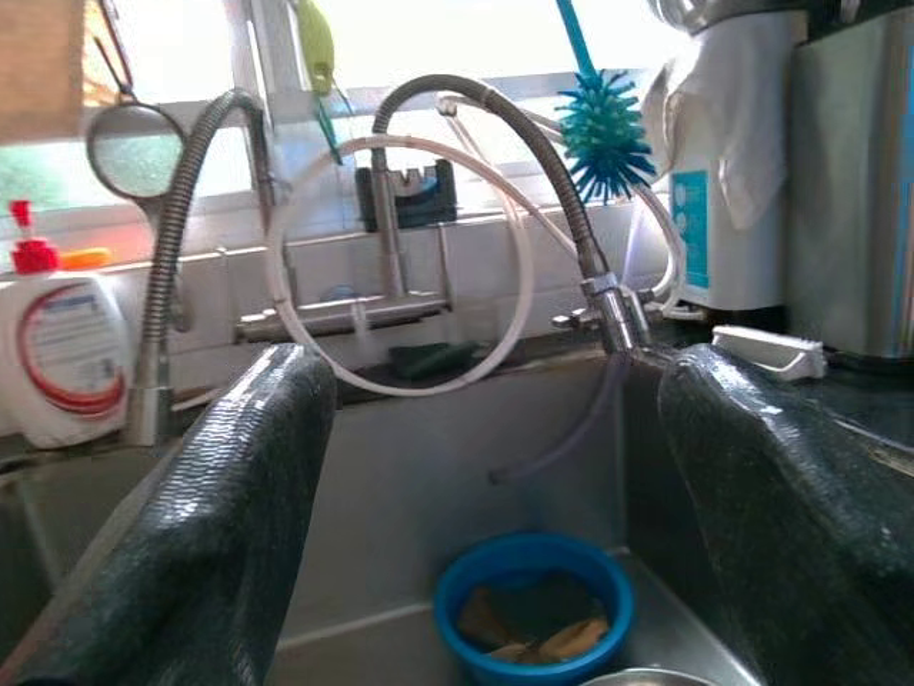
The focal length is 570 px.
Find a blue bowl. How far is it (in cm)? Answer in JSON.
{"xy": [519, 553], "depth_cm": 51.7}
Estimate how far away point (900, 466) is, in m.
0.28
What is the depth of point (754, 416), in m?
0.07
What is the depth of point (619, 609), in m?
0.44
